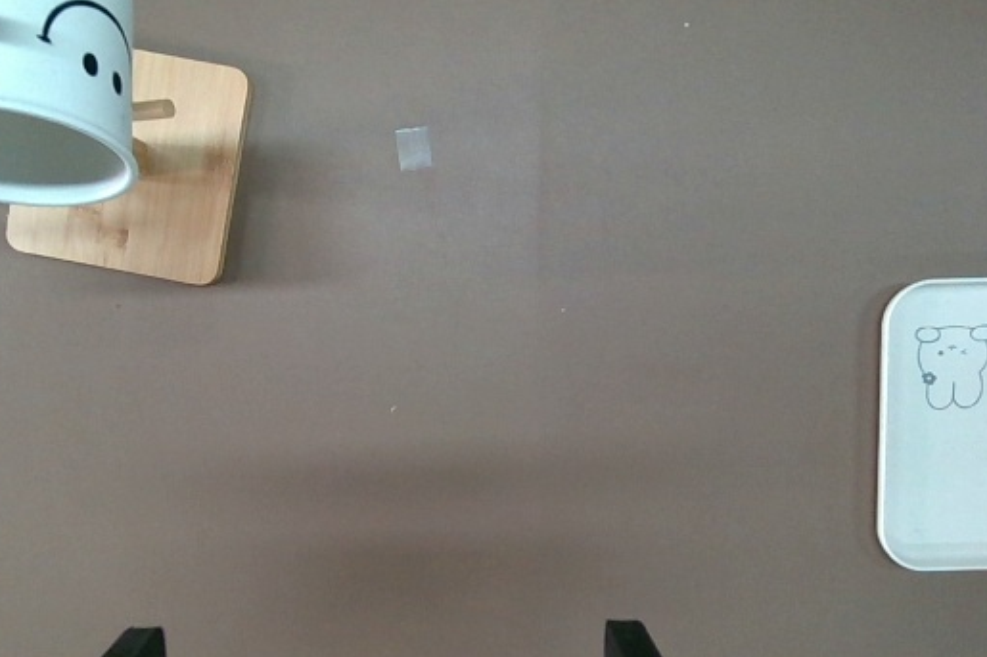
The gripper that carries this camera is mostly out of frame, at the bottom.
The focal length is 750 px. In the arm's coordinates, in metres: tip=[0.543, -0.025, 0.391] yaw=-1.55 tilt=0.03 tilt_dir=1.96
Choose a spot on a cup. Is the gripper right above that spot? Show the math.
Cup: pixel (0, 54)
Where the gripper would land: (441, 390)
Offset right in the picture ≈ -0.144 m
Offset up in the picture ≈ 0.163 m
Picture right, in the arm's axes = (cos(yaw), sin(yaw)) = (cos(-1.55), sin(-1.55)) = (0.021, -1.000)
Picture up, in the arm's axes = (-sin(yaw), cos(yaw)) = (1.000, 0.021)
Move = offset right × picture right + offset up × picture up = -0.144 × (0.021, -1.000) + 0.163 × (1.000, 0.021) = (0.160, 0.147) m
Target = tip + move = (0.543, -0.025) + (0.160, 0.147) = (0.703, 0.122) m
Length of the move = √(0.160² + 0.147²) = 0.217 m
Lined up (within 0.02 m)? 0.217 ≥ 0.02, so no
